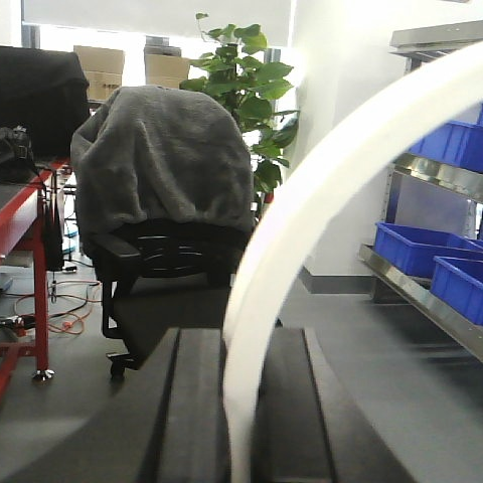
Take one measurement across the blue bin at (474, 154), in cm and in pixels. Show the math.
Physical size ~ 16.0 cm
Endpoints: (471, 170), (482, 127)
Size in the image = sqrt((482 - 471)**2 + (170 - 127)**2) = 44 px
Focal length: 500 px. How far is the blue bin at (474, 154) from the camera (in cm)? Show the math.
Distance from the camera = focal length * physical size / size in the image = 500 * 16.0 / 44 = 181.8 cm
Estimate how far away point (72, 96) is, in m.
1.911
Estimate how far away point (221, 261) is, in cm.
184.6
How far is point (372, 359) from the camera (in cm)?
218.0
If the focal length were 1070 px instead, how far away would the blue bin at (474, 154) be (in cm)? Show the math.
Distance from the camera = focal length * physical size / size in the image = 1070 * 16.0 / 44 = 389.1 cm
